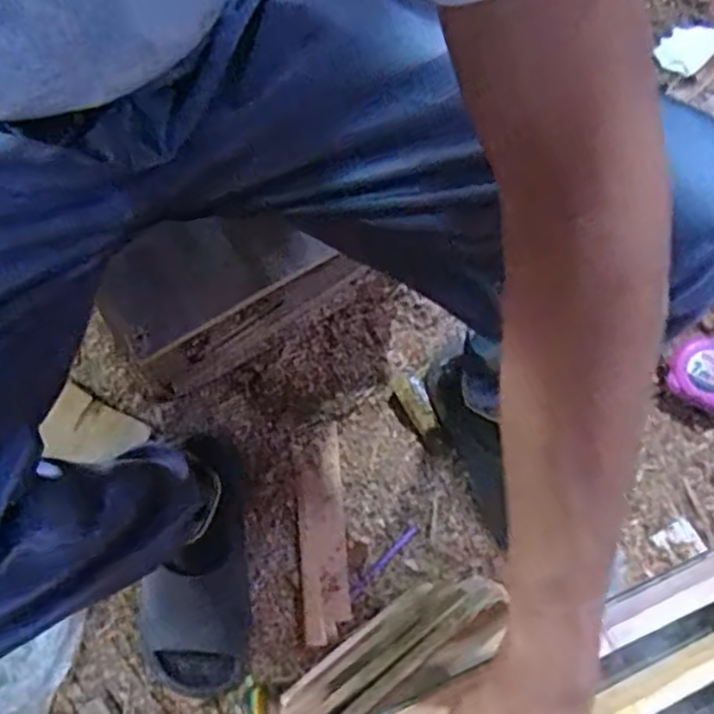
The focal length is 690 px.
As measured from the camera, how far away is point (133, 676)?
68.1 centimetres

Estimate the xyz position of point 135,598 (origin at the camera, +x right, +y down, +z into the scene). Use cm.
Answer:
(-22.8, 25.0, 70.8)

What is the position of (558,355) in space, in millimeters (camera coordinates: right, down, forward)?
(82, -1, 280)

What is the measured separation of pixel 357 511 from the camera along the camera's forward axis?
2.414 ft

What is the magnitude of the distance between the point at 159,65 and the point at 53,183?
0.354 ft

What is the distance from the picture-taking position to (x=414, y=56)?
1.282 feet

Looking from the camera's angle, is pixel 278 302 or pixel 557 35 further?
pixel 278 302

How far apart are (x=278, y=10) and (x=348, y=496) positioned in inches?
19.11

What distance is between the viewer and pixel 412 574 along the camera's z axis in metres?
0.717

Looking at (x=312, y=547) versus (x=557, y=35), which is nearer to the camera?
(x=557, y=35)

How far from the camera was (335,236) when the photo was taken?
1.602 feet

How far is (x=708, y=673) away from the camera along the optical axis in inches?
15.96

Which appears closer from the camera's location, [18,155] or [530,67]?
[530,67]

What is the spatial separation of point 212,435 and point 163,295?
0.229 m

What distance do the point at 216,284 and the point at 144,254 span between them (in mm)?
63

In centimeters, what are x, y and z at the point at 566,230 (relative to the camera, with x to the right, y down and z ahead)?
(7.9, -4.7, 25.7)

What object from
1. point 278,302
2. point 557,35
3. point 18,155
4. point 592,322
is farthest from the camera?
point 278,302

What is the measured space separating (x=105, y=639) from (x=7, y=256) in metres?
0.458

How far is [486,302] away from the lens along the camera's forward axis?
407 mm

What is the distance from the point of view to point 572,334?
271 mm

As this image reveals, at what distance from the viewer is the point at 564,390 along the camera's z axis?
282 millimetres

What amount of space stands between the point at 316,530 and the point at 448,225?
1.460ft

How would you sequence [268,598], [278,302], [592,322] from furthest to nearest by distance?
[268,598], [278,302], [592,322]
